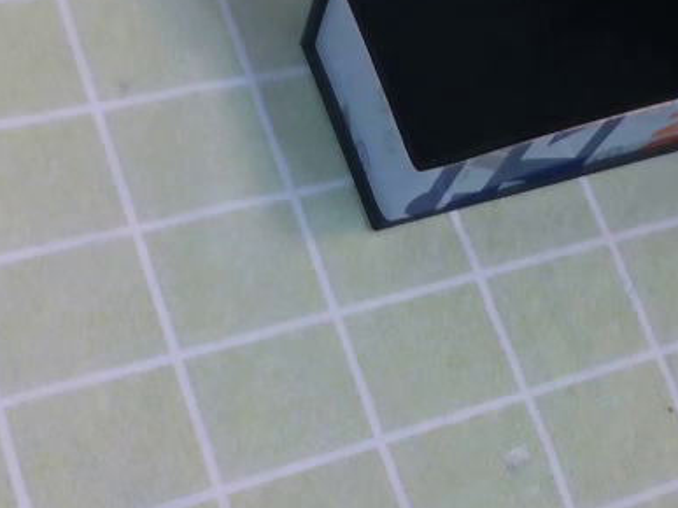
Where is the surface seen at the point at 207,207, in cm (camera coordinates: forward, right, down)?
(32.1, -3.9, -1.4)

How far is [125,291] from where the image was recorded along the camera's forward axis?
30.5cm

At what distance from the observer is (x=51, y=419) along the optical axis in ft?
0.942

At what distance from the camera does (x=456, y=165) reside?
30.2 cm

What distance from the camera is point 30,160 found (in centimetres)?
31.6

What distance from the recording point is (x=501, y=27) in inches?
12.50

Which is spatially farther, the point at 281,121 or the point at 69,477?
the point at 281,121

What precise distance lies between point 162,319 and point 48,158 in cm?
5.9

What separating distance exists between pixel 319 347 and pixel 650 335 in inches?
4.23

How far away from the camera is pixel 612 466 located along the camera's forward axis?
1.026ft

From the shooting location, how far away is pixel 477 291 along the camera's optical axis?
327 millimetres

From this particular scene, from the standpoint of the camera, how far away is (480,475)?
0.304 metres

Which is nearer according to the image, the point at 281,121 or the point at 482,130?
the point at 482,130

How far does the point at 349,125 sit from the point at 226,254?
0.057 metres

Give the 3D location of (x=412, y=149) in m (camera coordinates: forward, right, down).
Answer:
(0.300, 0.021, -0.029)

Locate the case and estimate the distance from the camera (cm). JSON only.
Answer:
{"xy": [580, 14], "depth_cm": 32.4}

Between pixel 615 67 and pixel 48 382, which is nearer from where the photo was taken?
pixel 48 382

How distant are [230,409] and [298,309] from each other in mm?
37
